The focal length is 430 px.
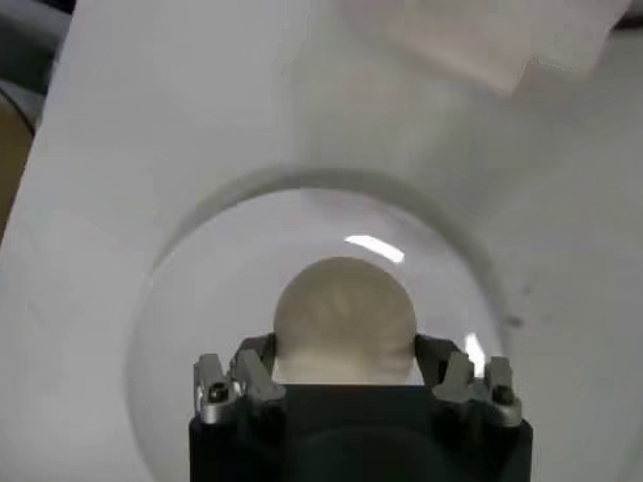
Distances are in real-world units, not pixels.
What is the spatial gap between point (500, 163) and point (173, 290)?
299 mm

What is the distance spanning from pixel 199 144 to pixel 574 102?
32.6 centimetres

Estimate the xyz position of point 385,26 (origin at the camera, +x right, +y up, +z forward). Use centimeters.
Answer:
(5.4, 18.0, 36.0)

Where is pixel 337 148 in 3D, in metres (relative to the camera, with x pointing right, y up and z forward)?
(0.013, 0.079, 0.369)

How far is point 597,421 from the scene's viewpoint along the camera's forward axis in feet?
1.288

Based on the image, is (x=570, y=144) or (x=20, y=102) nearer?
(x=570, y=144)

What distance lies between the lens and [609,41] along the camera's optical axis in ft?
1.203

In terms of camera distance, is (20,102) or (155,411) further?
(20,102)

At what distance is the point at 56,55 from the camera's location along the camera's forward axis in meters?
0.844

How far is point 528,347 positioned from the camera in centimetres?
38.6

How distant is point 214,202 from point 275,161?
0.208 feet

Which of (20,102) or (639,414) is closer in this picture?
(639,414)

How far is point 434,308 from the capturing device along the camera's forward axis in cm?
37.1

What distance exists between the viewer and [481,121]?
1.211 ft

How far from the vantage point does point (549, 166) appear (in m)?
0.373

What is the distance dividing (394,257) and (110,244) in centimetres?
24.5

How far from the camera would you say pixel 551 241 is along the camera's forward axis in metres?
0.379

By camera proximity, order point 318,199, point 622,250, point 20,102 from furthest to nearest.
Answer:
1. point 20,102
2. point 622,250
3. point 318,199

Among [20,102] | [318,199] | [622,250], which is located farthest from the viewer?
[20,102]

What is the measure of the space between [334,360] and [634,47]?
0.379 metres

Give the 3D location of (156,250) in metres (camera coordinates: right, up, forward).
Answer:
(-0.143, -0.009, 0.372)

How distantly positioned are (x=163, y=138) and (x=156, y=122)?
14mm

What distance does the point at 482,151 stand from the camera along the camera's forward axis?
0.371 meters
